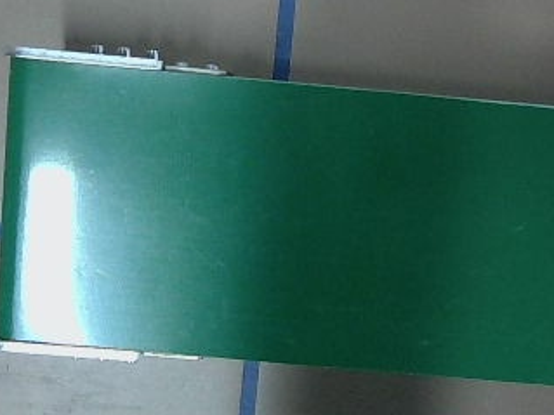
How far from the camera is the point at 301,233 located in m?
0.427

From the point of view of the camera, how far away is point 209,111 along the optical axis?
0.419 m

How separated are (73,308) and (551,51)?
0.317 m

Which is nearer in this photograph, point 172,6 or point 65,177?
point 65,177

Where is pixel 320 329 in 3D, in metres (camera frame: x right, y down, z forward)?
(0.023, 0.065, 0.433)

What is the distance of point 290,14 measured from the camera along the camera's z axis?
0.480 meters

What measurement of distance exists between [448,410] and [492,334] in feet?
0.335

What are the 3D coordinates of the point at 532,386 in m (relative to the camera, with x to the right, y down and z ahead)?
(0.162, 0.114, 0.514)

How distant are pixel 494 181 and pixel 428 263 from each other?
55mm

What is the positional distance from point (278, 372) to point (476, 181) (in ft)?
0.589

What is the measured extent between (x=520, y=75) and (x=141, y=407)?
31.3 cm

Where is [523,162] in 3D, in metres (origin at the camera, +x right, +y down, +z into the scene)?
(0.130, -0.024, 0.424)

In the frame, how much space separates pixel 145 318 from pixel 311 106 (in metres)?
0.143

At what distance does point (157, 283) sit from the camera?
429 millimetres

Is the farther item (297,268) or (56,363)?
(56,363)

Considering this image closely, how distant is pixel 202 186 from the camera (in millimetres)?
424

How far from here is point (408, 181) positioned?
1.392 ft

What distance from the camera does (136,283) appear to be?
0.429 meters

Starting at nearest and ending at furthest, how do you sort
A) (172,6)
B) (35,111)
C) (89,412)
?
(35,111) → (172,6) → (89,412)

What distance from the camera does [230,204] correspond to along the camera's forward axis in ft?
1.394

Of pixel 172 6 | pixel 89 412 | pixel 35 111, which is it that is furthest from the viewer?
pixel 89 412

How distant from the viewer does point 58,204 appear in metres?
0.424

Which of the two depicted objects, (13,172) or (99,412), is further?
(99,412)
